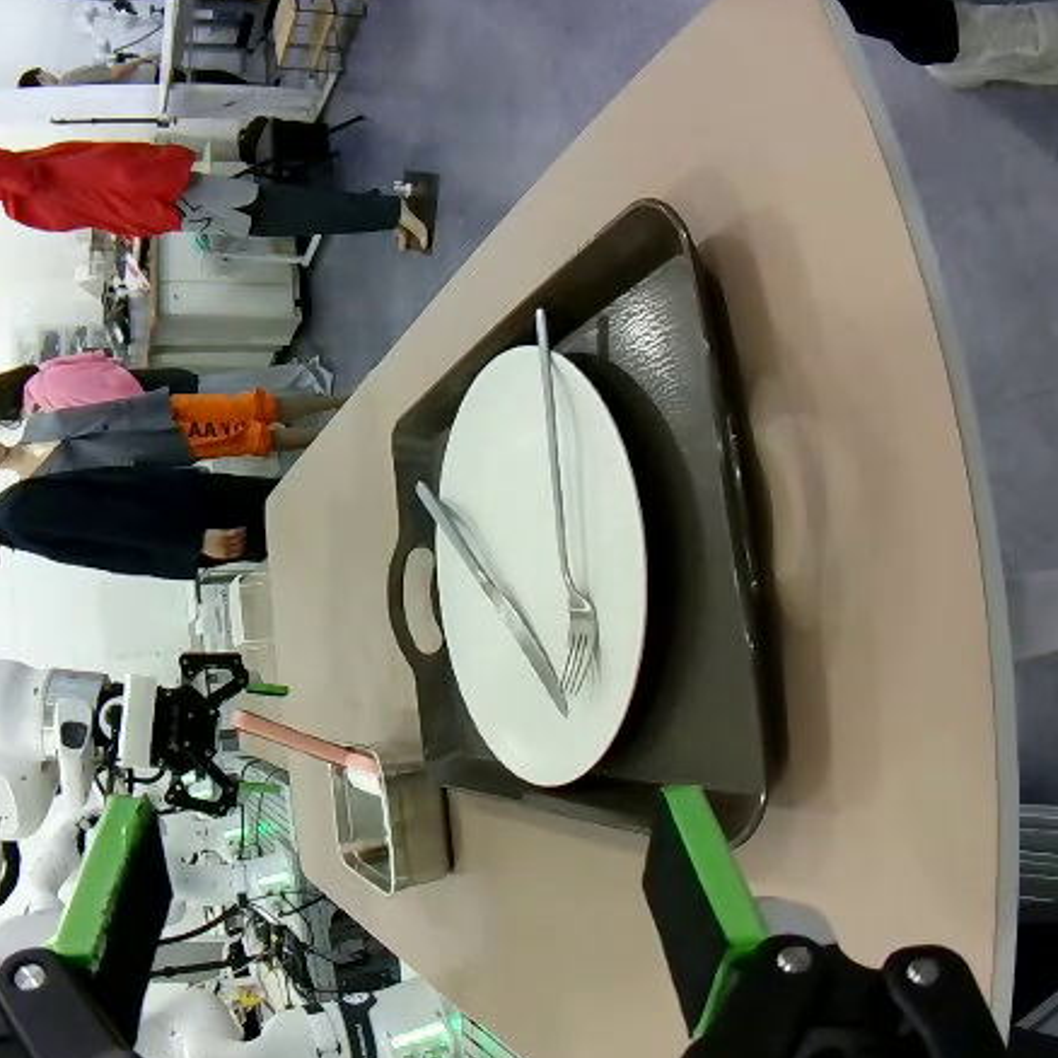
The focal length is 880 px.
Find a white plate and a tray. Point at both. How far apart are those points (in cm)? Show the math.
White plate: pixel (498, 448), depth ≈ 54.4 cm
Tray: pixel (638, 315), depth ≈ 42.3 cm
Difference across the image ≈ 8.1 cm
Depth difference = 54.4 - 42.3 = 12.1 cm
Straight-line distance = sqrt(difference across the image^2 + depth difference^2) = sqrt(8.1^2 + 12.1^2) = 14.6 cm
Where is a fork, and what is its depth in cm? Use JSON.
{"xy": [583, 617], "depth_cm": 47.1}
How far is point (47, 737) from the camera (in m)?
0.695
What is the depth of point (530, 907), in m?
0.581
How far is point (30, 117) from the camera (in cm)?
334.9
